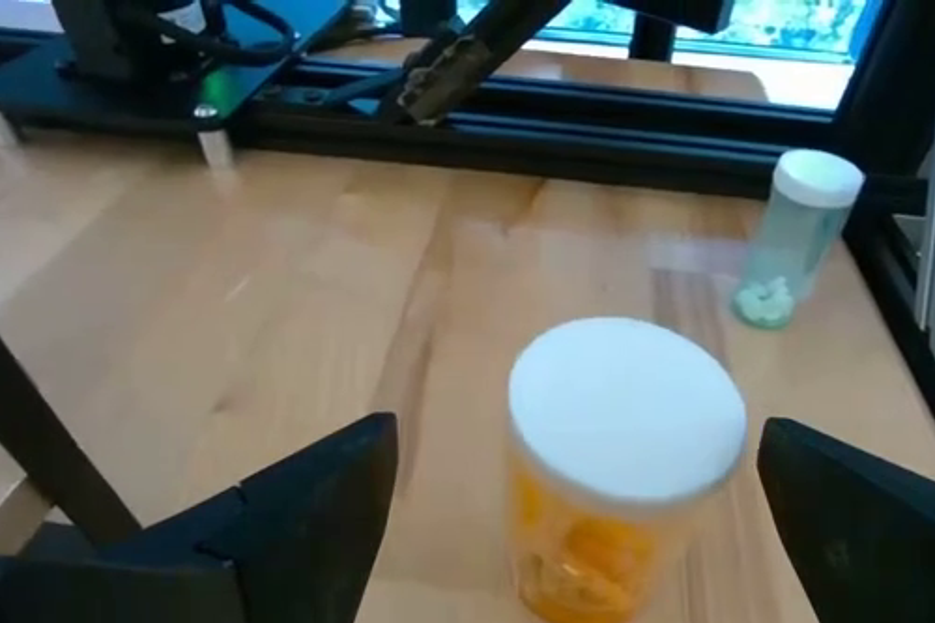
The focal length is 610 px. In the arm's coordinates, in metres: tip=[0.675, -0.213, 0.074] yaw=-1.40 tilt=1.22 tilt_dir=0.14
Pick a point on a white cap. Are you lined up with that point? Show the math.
White cap: pixel (627, 406)
Where the gripper would land, going straight down: (581, 447)
Offset right in the picture ~ 0.008 m
Offset up in the picture ~ 0.008 m
Picture right, in the arm's axes = (cos(yaw), sin(yaw)) = (cos(-1.40), sin(-1.40)) = (0.170, -0.985)
Picture up, in the arm's axes = (-sin(yaw), cos(yaw)) = (0.985, 0.170)
Move = offset right * picture right + offset up * picture up = 0.008 * (0.170, -0.985) + 0.008 * (0.985, 0.170) = (0.009, -0.007) m
Goal = tip + move = (0.675, -0.213) + (0.009, -0.007) = (0.684, -0.220) m
Distance to move = sqrt(0.009**2 + (-0.007)**2) = 0.011 m
Lined up (within 0.02 m)? 0.011 < 0.02, so yes
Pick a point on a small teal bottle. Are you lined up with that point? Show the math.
Small teal bottle: pixel (791, 236)
Where the gripper would land, going straight down: (581, 447)
Offset right in the picture ~ 0.082 m
Offset up in the picture ~ 0.109 m
Picture right, in the arm's axes = (cos(yaw), sin(yaw)) = (cos(-1.40), sin(-1.40)) = (0.170, -0.985)
Picture up, in the arm's axes = (-sin(yaw), cos(yaw)) = (0.985, 0.170)
Move = offset right * picture right + offset up * picture up = 0.082 * (0.170, -0.985) + 0.109 * (0.985, 0.170) = (0.121, -0.062) m
Goal = tip + move = (0.675, -0.213) + (0.121, -0.062) = (0.796, -0.275) m
Distance to move = sqrt(0.121**2 + (-0.062)**2) = 0.136 m
Lined up (within 0.02 m)? 0.136 >= 0.02, so no
